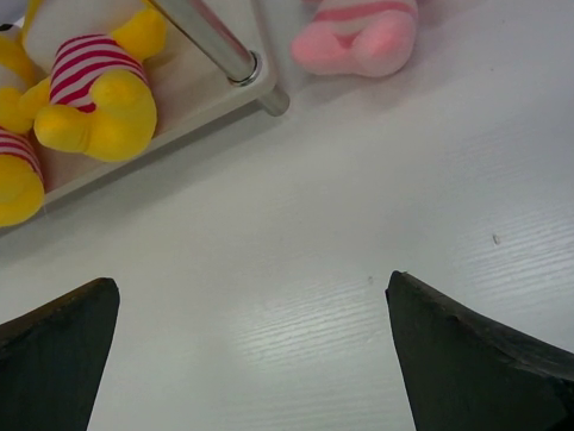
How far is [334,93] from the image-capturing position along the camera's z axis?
40.5 centimetres

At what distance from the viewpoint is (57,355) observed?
0.104m

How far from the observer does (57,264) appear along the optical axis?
49.2 cm

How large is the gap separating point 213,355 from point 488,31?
13.31 inches

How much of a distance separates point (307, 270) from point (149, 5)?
24.0 centimetres

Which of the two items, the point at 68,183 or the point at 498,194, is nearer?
the point at 498,194

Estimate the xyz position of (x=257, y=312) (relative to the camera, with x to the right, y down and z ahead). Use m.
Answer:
(-0.024, 0.080, 0.387)

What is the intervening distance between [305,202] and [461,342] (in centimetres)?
30.1

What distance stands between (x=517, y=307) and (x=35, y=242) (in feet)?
1.578

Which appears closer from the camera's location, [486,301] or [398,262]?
[486,301]

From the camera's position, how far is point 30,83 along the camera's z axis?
1.326 ft

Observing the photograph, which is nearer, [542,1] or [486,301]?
[486,301]

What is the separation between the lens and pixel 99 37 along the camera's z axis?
35.3 cm

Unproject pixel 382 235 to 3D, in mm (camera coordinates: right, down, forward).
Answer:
(72, 15, 361)

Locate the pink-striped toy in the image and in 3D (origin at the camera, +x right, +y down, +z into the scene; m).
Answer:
(368, 1), at (0.057, -0.151, 0.336)

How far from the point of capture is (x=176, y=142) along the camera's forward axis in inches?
18.23

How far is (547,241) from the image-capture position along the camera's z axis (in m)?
0.316

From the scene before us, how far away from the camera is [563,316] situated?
30.2cm
